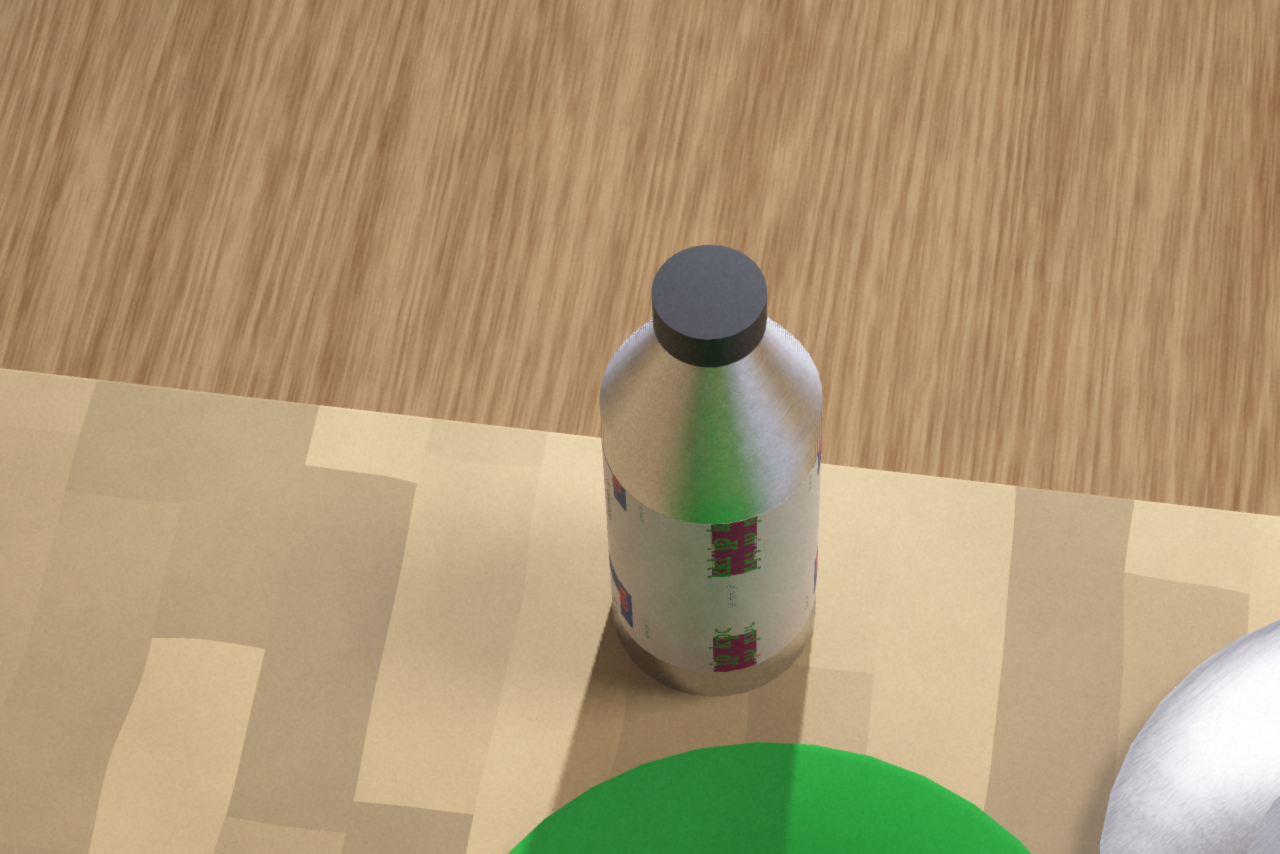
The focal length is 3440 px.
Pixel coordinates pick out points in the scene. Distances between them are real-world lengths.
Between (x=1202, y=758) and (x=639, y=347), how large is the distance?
0.210 m

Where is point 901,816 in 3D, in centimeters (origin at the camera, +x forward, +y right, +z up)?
(97.0, 7.4, -11.0)

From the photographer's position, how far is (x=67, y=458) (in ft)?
3.489

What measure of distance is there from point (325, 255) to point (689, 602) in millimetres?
1216

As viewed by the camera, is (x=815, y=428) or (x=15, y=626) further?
(x=15, y=626)

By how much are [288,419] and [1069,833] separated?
0.274 m

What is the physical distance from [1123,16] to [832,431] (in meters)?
0.376

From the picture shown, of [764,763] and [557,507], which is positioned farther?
[557,507]

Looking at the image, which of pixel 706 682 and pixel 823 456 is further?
pixel 823 456

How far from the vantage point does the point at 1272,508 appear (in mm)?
2036

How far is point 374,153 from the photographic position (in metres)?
2.197

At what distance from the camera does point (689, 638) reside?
984 millimetres

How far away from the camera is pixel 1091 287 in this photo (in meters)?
2.126

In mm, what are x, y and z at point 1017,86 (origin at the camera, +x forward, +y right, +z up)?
(2213, 243, 219)

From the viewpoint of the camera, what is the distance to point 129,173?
86.33 inches

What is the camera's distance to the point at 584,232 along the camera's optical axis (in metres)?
2.158

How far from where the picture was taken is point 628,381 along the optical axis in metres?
0.919

